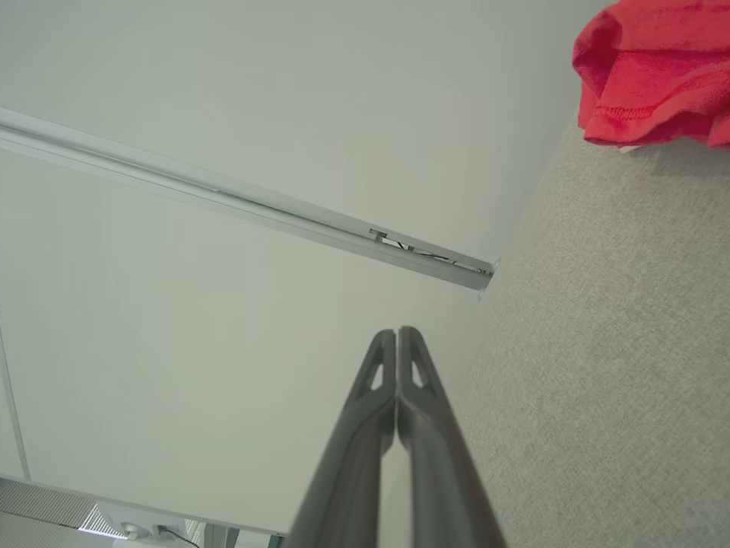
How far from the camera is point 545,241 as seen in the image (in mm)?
326

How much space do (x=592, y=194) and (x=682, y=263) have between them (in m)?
0.113

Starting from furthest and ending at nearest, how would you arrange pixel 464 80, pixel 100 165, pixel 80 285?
pixel 80 285, pixel 100 165, pixel 464 80

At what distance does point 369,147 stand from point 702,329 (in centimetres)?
60.7

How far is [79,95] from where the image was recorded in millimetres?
683

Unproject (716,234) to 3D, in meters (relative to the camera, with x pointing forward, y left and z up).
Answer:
(0.163, -0.166, 0.019)

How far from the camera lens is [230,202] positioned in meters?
0.746

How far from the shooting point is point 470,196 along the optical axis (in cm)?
71.0

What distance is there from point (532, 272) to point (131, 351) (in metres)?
0.910

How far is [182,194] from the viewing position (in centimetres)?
74.5

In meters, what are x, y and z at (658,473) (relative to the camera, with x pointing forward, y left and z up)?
(0.151, -0.132, -0.090)

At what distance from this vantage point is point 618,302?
0.209 meters

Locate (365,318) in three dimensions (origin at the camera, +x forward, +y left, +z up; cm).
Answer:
(82.6, 0.0, -9.9)

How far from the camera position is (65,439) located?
3.293ft

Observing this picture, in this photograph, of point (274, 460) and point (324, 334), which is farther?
point (274, 460)

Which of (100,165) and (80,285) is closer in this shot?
(100,165)

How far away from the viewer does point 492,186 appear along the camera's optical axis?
70.1 cm

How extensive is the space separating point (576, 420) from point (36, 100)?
93.1 cm

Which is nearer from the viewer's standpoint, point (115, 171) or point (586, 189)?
point (586, 189)

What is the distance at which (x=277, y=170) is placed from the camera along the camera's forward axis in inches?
28.12

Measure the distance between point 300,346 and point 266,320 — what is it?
9.6 centimetres

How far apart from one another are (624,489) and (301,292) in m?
0.701

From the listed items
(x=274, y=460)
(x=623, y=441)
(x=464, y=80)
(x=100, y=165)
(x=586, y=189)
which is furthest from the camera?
(x=274, y=460)
